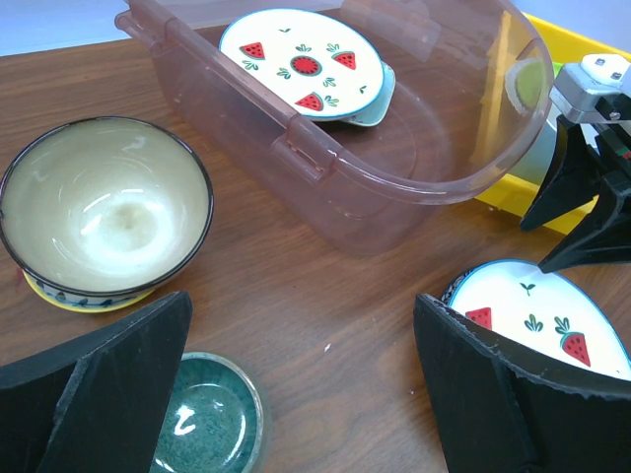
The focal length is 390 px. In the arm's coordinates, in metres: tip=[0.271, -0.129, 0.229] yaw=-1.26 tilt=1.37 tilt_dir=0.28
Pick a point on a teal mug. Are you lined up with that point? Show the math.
Teal mug: at (207, 419)
Going straight down, the gripper lands at: (272, 392)
Gap right in the picture: about -0.051 m
Gap up in the picture: about -0.025 m
Picture right, in the arm's axes = (cos(yaw), sin(yaw)) = (cos(-1.26), sin(-1.26)) = (0.306, -0.952)
Picture up, in the arm's axes = (-sin(yaw), cos(yaw)) = (0.952, 0.306)
Move = gap right * picture right + gap up * picture up = -0.051 * (0.306, -0.952) + (-0.025) * (0.952, 0.306) = (-0.039, 0.041) m
Target = tip + move = (0.271, -0.129) + (-0.039, 0.041) = (0.232, -0.088) m
Distance to move = sqrt((-0.039)^2 + 0.041^2) = 0.057 m
Lined up (within 0.02 m)? 0.057 >= 0.02, so no
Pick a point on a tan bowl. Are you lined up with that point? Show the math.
Tan bowl: at (104, 212)
Going straight down, the gripper lands at: (272, 392)
Gap right in the picture: about -0.139 m
Gap up in the picture: about 0.112 m
Picture right, in the arm's axes = (cos(yaw), sin(yaw)) = (cos(-1.26), sin(-1.26)) = (0.306, -0.952)
Picture up, in the arm's axes = (-sin(yaw), cos(yaw)) = (0.952, 0.306)
Move = gap right * picture right + gap up * picture up = -0.139 * (0.306, -0.952) + 0.112 * (0.952, 0.306) = (0.064, 0.167) m
Target = tip + move = (0.271, -0.129) + (0.064, 0.167) = (0.335, 0.038) m
Distance to move = sqrt(0.064^2 + 0.167^2) = 0.179 m
Lined up (within 0.02 m)? 0.179 >= 0.02, so no
